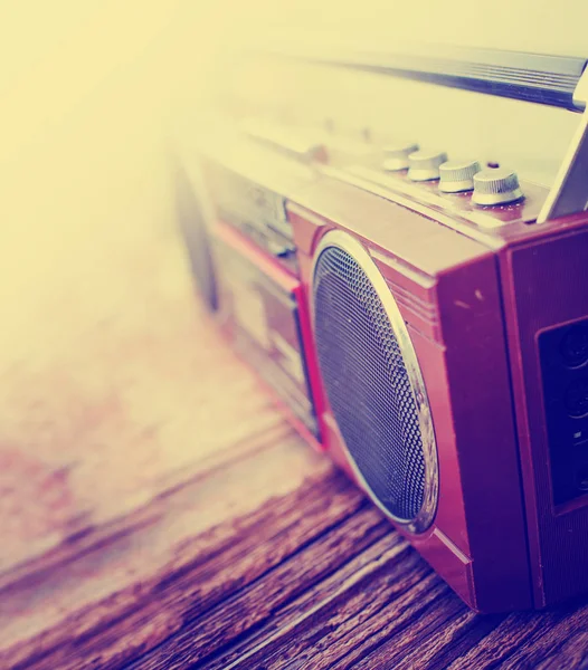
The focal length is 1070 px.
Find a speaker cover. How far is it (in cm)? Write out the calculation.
Pixel: (375, 381)
Edges: (332, 231), (417, 530)
Apparent span = sqrt((417 - 332)^2 + (530 - 231)^2) = 311 px
Physical span ≈ 12.8 cm
Depth = focal length * physical span / apparent span = 1070 * 12.8 / 311 = 44.0 cm
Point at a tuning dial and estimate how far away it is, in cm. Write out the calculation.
Pixel: (496, 187)
Edges: (474, 189), (518, 185)
Apparent span = sqrt((518 - 474)^2 + (189 - 185)^2) = 44 px
Physical span ≈ 1.6 cm
Depth = focal length * physical span / apparent span = 1070 * 1.6 / 44 = 38.9 cm
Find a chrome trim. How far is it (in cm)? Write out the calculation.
Pixel: (413, 377)
Edges: (348, 232), (428, 525)
Apparent span = sqrt((428 - 348)^2 + (525 - 232)^2) = 304 px
Physical span ≈ 11.6 cm
Depth = focal length * physical span / apparent span = 1070 * 11.6 / 304 = 40.8 cm
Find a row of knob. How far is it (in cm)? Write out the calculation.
Pixel: (454, 174)
Edges: (385, 154), (522, 194)
Apparent span = sqrt((522 - 385)^2 + (194 - 154)^2) = 143 px
Physical span ≈ 5.6 cm
Depth = focal length * physical span / apparent span = 1070 * 5.6 / 143 = 41.9 cm
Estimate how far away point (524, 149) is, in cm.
48.7
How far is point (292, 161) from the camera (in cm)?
51.9
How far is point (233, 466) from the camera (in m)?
0.577
